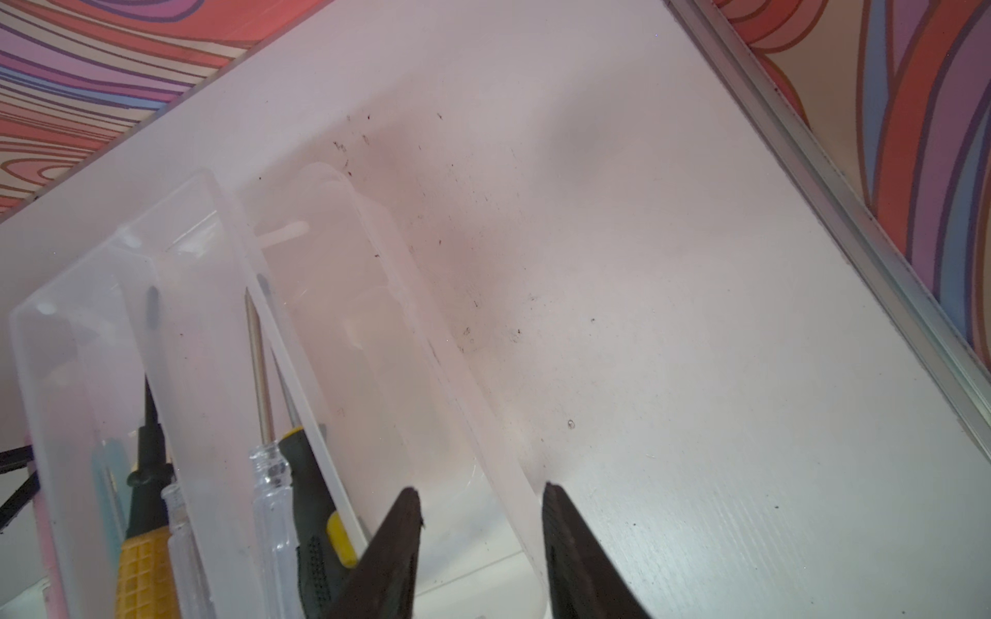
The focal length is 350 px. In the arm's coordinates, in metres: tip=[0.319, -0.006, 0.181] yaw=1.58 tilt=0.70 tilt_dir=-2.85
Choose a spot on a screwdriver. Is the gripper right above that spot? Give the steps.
Screwdriver: pixel (325, 553)
Going straight down, the gripper lands at: (524, 428)
Offset right in the picture: about -0.065 m
Offset up in the picture: about -0.029 m
Picture right, in the arm's axes = (cos(yaw), sin(yaw)) = (cos(1.58), sin(1.58)) = (-0.009, 1.000)
Picture up, in the arm's axes = (-sin(yaw), cos(yaw)) = (-1.000, -0.009)
Move = offset right * picture right + offset up * picture up = -0.065 * (-0.009, 1.000) + (-0.029) * (-1.000, -0.009) = (0.030, -0.065) m
Target = tip + move = (0.319, -0.006) + (0.030, -0.065) = (0.349, -0.071) m
Distance to move = sqrt(0.030^2 + (-0.065)^2) = 0.072 m
Lined up (within 0.02 m)? 0.072 >= 0.02, so no
